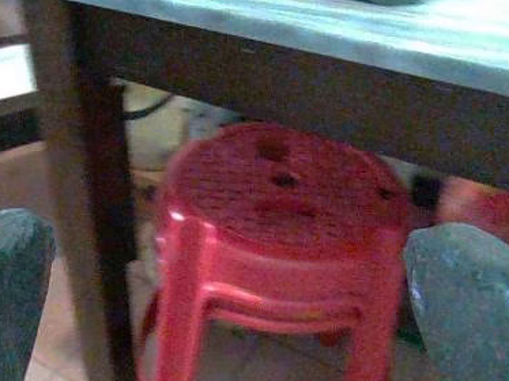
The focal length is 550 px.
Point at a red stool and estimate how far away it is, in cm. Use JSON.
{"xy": [278, 286], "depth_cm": 54.3}
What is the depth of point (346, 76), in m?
0.386
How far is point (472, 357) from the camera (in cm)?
7.8
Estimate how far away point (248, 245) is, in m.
0.554
